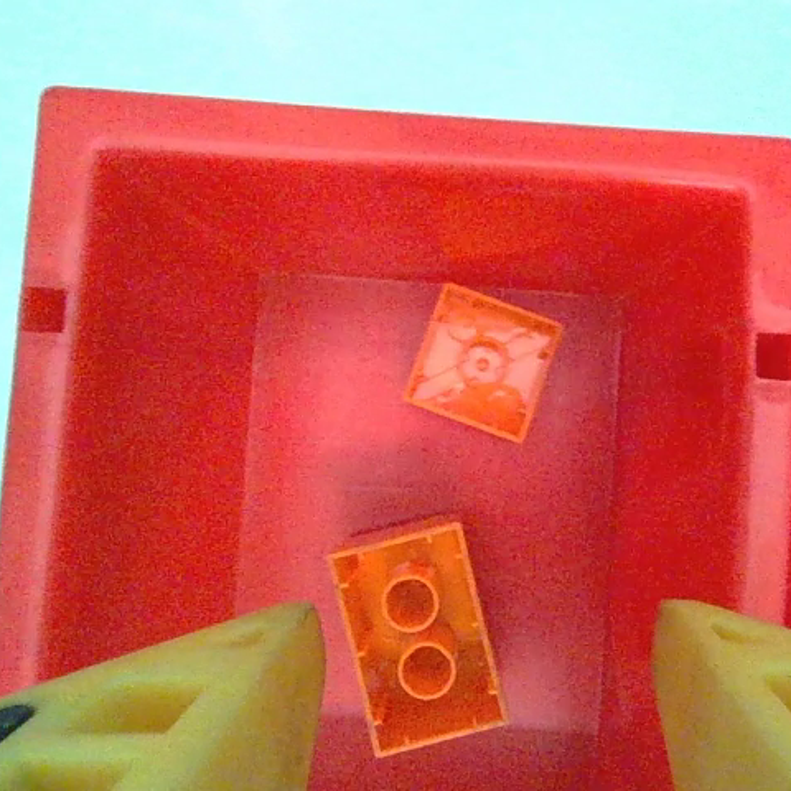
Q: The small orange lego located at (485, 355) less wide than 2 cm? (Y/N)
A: N
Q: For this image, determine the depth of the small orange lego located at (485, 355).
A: 16.5 cm or so.
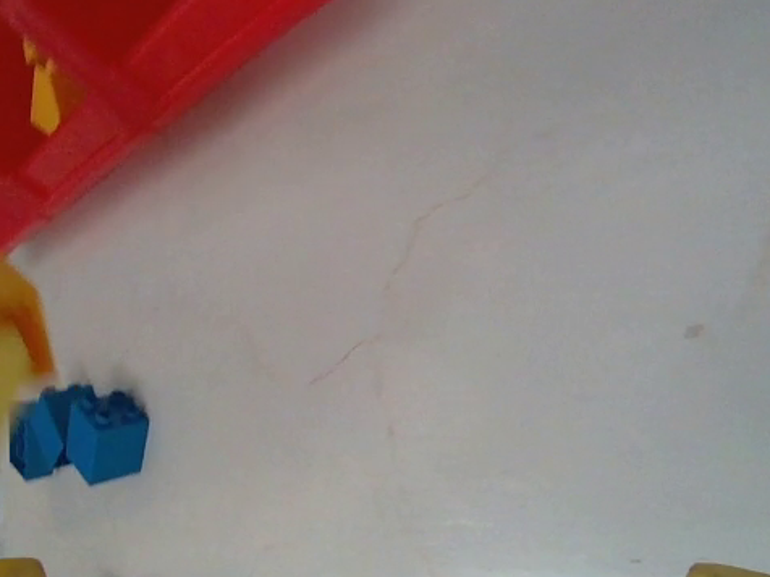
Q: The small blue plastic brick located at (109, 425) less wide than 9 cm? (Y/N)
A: Y
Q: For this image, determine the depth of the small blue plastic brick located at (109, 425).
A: 34.4 cm or so.
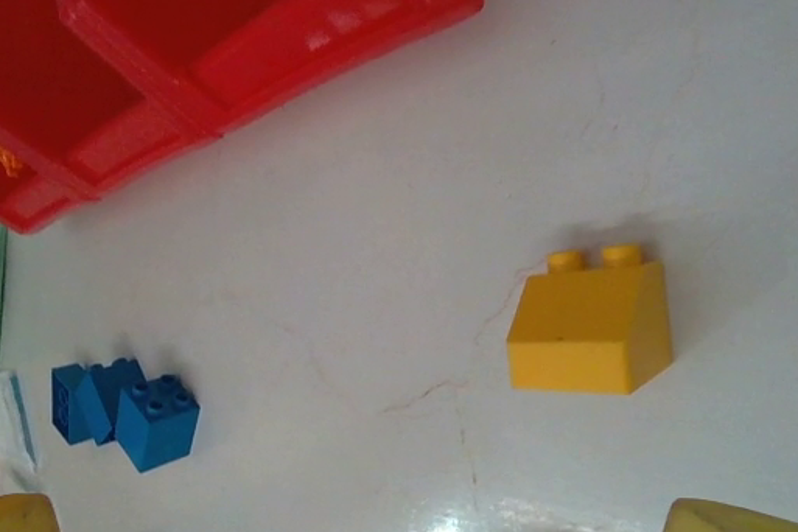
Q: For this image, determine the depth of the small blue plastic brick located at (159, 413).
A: 32.4 cm or so.
